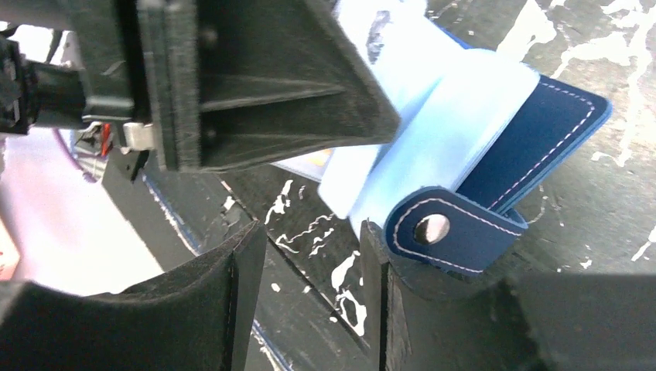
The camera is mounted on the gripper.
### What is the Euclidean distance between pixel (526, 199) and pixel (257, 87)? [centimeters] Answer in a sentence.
I get 13.0 centimeters.

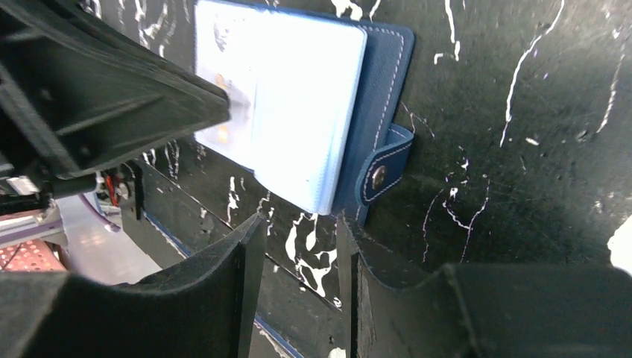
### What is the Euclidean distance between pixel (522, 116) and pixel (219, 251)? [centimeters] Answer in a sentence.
I get 11.8 centimeters.

